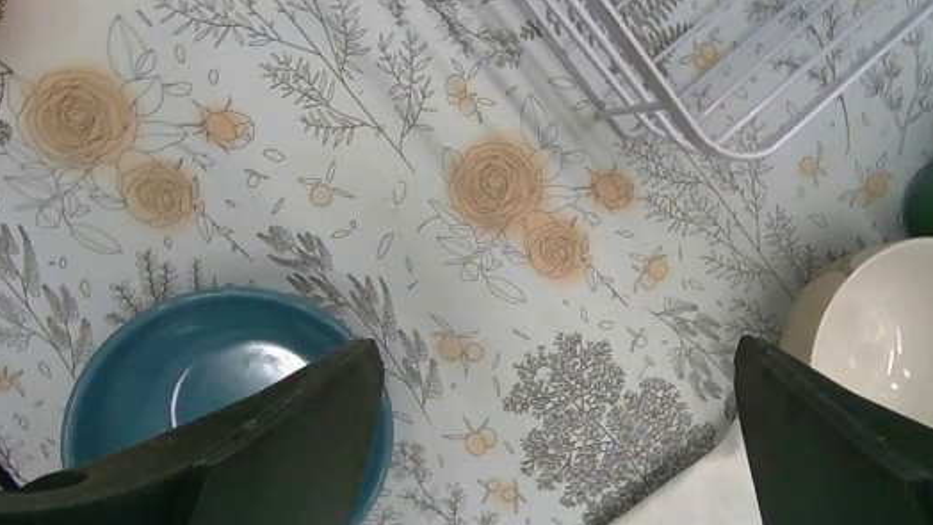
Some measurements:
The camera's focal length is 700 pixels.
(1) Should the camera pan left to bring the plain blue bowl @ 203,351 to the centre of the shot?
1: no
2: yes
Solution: 2
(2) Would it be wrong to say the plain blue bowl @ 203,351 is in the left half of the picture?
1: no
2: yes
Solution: 1
